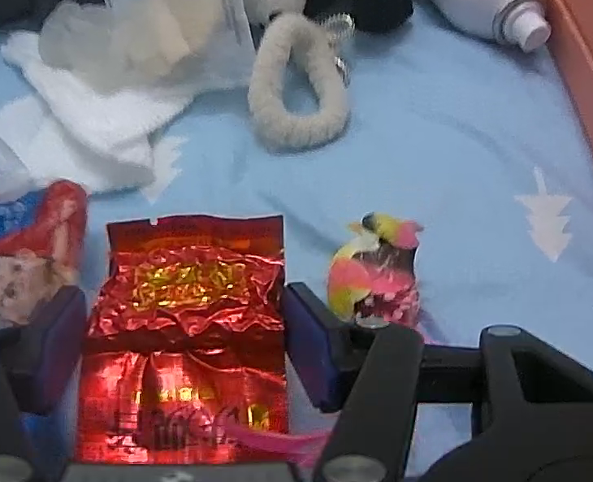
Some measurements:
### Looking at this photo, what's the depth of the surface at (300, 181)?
Around 25.0 cm

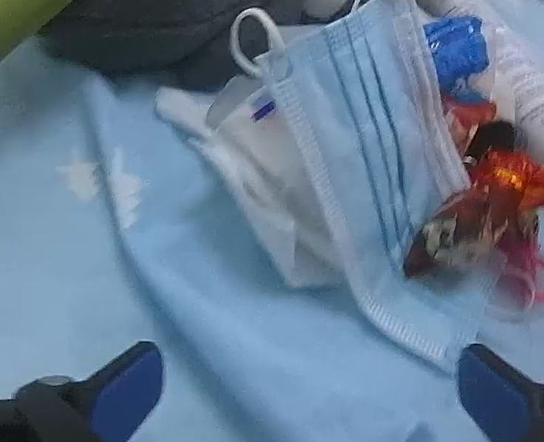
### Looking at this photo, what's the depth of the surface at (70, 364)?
Around 20.8 cm

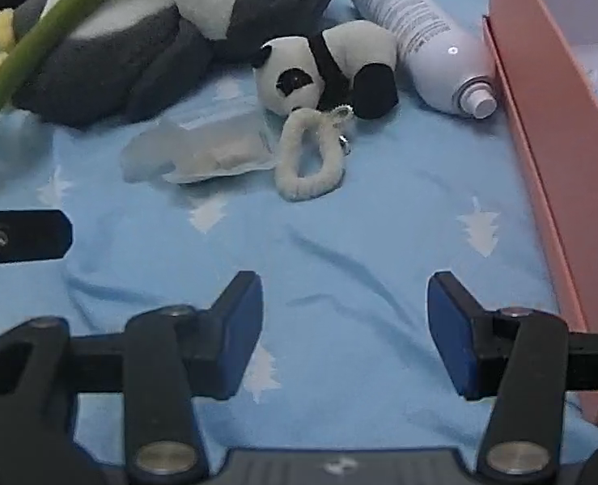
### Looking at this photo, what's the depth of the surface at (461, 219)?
Around 33.5 cm

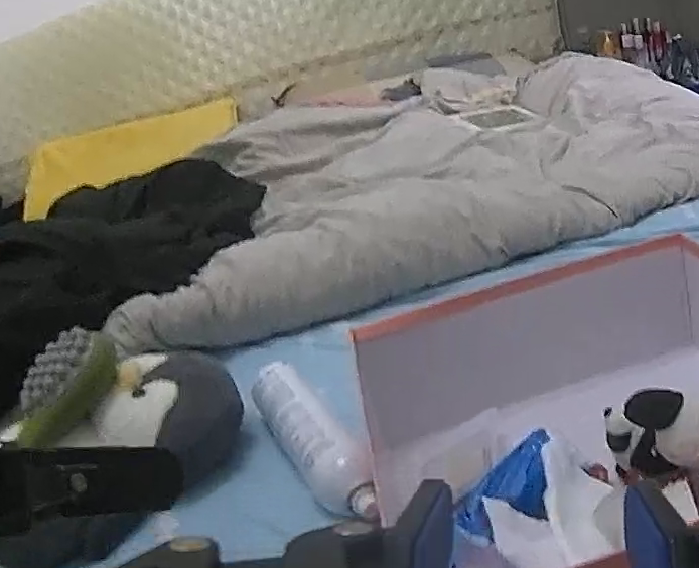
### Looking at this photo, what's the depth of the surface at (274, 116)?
Around 138.2 cm

